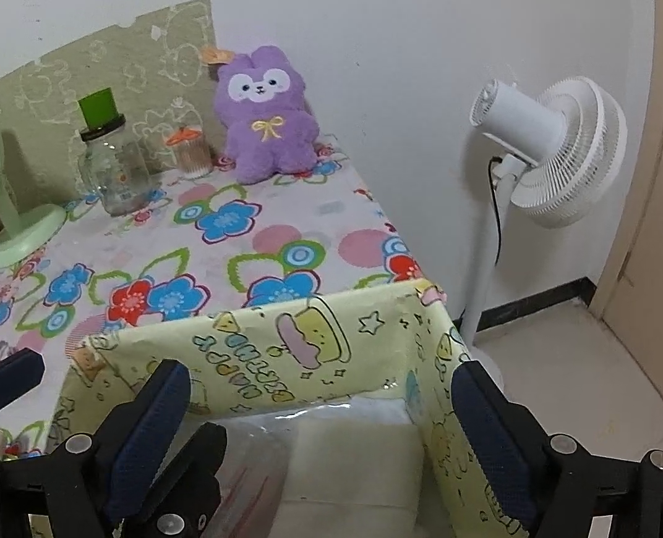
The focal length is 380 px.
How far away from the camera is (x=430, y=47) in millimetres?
588

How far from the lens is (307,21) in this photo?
525mm

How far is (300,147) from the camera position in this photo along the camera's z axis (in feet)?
1.67

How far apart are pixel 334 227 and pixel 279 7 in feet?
1.29

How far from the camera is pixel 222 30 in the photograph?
1.653 feet

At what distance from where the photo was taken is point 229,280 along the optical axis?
359 mm

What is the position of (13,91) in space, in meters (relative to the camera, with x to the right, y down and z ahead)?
(-0.560, -0.315, 0.442)

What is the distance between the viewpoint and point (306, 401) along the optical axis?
219 mm

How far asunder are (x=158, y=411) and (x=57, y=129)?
0.68m

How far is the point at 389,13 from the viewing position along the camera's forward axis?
1.767ft

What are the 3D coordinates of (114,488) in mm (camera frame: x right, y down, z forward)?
(-44, 45, 59)

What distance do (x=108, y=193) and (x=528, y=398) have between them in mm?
1133

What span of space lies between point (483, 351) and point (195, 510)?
1.17 meters

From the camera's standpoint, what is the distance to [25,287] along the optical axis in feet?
1.30

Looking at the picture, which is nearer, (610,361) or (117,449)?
(117,449)

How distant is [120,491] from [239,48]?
62.6 centimetres

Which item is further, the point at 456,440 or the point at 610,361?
the point at 610,361

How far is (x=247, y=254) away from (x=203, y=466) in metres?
0.31

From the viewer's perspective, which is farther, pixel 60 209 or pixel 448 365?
pixel 60 209

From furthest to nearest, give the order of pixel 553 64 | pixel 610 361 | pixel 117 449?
pixel 610 361
pixel 553 64
pixel 117 449

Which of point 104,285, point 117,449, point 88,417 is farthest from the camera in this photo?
point 104,285

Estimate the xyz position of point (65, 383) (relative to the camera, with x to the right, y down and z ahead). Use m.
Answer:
(-0.135, 0.059, 0.154)

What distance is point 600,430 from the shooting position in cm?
82.0
